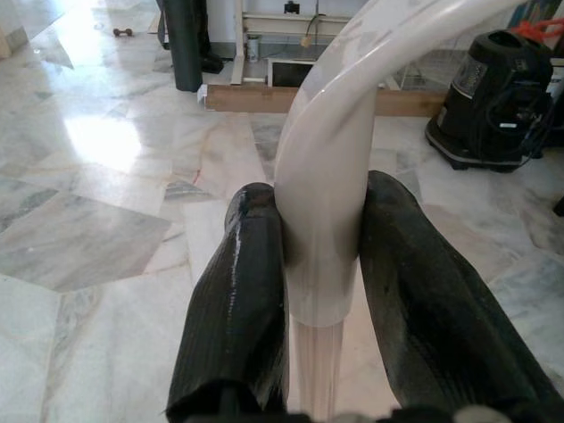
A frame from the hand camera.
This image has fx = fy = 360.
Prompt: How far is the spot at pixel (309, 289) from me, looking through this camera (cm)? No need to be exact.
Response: approximately 10 centimetres

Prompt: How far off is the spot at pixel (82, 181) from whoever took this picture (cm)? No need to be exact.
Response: approximately 116 centimetres

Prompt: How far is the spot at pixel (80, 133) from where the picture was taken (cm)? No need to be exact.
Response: approximately 135 centimetres

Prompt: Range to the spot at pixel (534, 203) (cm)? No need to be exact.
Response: approximately 124 centimetres

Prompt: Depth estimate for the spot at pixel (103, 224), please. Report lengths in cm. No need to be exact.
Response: approximately 103 centimetres

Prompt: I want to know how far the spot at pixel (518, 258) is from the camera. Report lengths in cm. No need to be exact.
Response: approximately 105 centimetres

